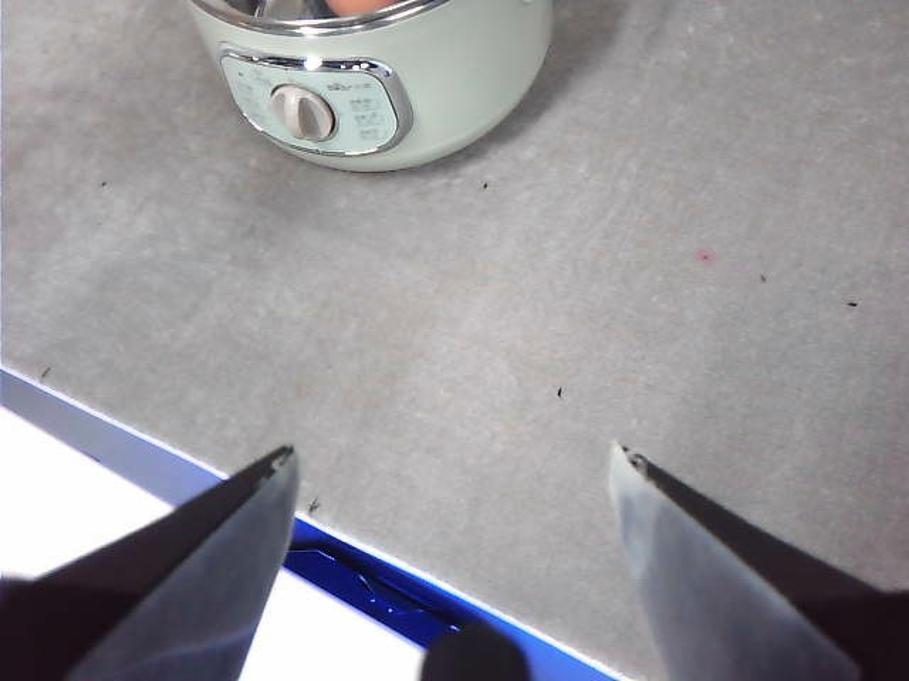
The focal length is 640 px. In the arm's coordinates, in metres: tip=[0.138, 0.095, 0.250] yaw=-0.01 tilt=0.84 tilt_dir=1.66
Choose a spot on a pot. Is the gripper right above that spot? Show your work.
Pot: at (455, 78)
Going straight down, the gripper lands at: (507, 583)
Offset right in the picture ~ -0.023 m
Offset up in the picture ~ 0.280 m
Picture right, in the arm's axes = (cos(yaw), sin(yaw)) = (cos(-0.01), sin(-0.01)) = (1.000, -0.010)
Picture up, in the arm's axes = (-sin(yaw), cos(yaw)) = (0.010, 1.000)
Move = offset right * picture right + offset up * picture up = -0.023 * (1.000, -0.010) + 0.280 * (0.010, 1.000) = (-0.020, 0.280) m
Target = tip + move = (0.138, 0.095) + (-0.020, 0.280) = (0.118, 0.375) m
Distance to move = sqrt((-0.020)**2 + 0.280**2) = 0.281 m
Lined up (within 0.02 m)? 0.281 >= 0.02, so no
